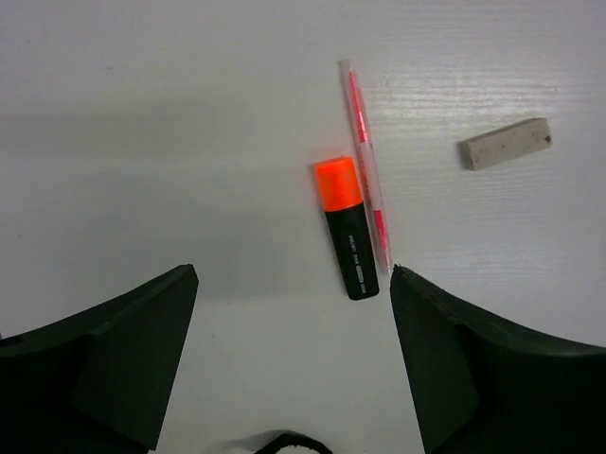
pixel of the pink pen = 367,170
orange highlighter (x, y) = 346,227
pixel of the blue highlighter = No blue highlighter in this image
